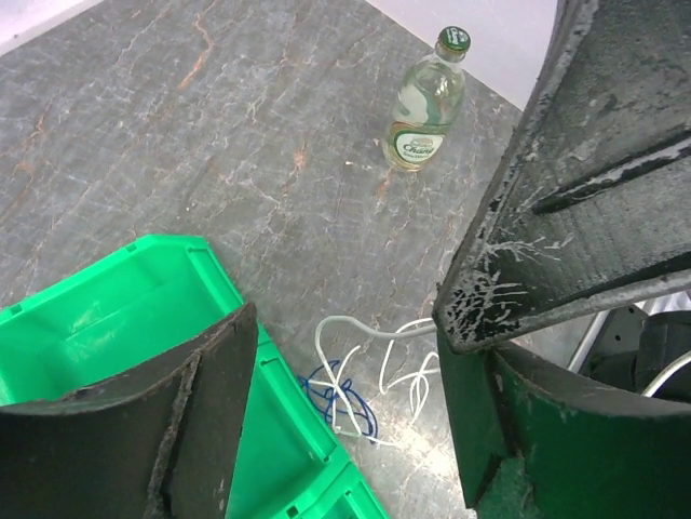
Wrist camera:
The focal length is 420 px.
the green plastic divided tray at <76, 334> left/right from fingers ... Left by 24 centimeters.
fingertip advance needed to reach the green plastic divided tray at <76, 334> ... 11 centimeters.
